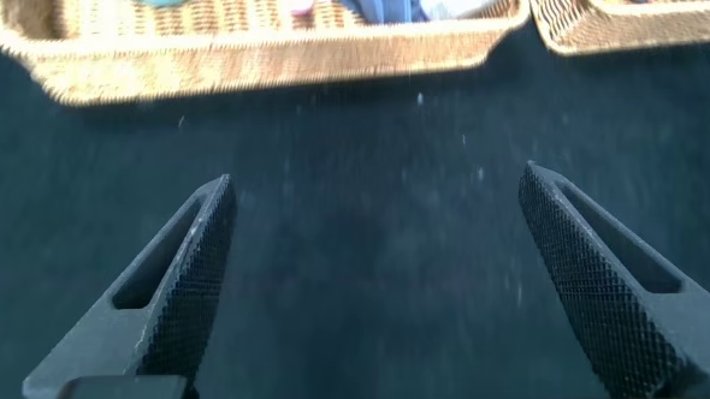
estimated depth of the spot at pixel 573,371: 33.5 centimetres
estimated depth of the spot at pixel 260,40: 27.5 centimetres
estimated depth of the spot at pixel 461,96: 38.2 centimetres
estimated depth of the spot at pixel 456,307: 32.6 centimetres
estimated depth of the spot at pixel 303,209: 31.8 centimetres
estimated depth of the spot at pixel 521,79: 40.2 centimetres
